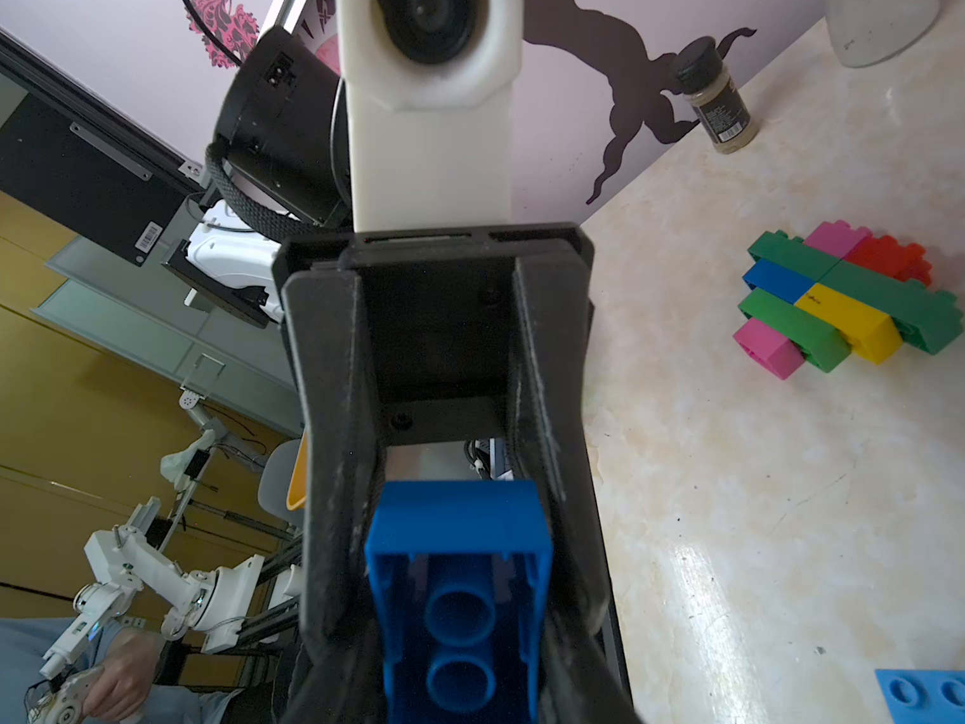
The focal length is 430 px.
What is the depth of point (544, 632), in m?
0.080
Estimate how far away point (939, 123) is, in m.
0.317
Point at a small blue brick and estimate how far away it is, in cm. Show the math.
Pixel: (766, 275)
Opposite edges: (748, 270), (804, 293)
Apparent span = sqrt((804 - 748)^2 + (293 - 270)^2) = 61 px
Actual span ≈ 4.3 cm
Distance from the camera = focal length * actual span / apparent span = 430 * 4.3 / 61 = 30.3 cm
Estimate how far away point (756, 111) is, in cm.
46.8
